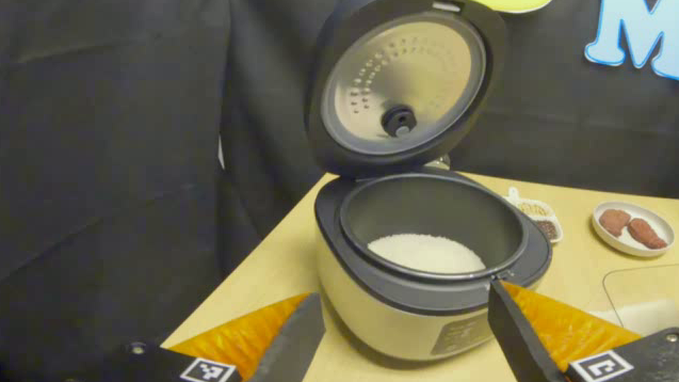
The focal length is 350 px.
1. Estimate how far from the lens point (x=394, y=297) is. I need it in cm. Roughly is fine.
approximately 28 centimetres
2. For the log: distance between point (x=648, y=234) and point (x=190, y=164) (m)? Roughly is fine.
approximately 1.17 metres
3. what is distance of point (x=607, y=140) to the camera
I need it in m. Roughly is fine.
approximately 0.72 metres
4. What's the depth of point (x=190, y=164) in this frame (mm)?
approximately 898 millimetres
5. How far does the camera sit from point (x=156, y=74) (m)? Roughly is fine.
approximately 0.70 metres
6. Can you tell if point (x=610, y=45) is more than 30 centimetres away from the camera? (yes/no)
yes
